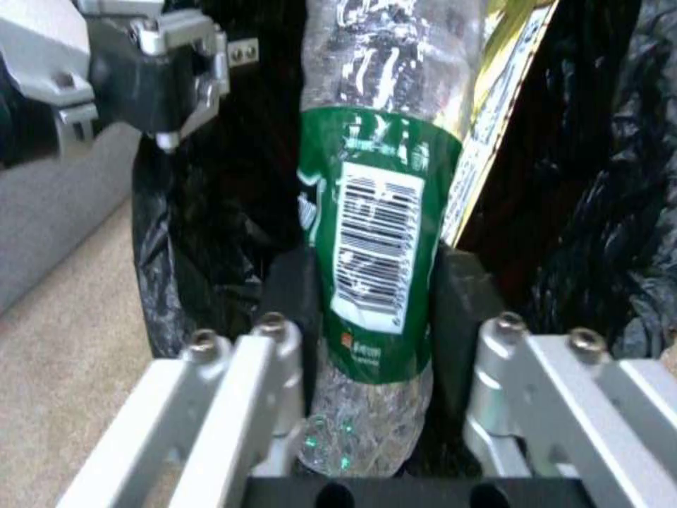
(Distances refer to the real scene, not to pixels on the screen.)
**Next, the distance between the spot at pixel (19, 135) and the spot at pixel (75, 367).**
41.8 centimeters

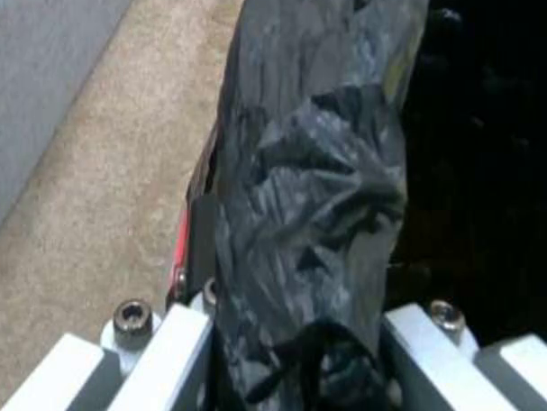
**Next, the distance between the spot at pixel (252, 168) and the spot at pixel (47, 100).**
46.4 centimeters

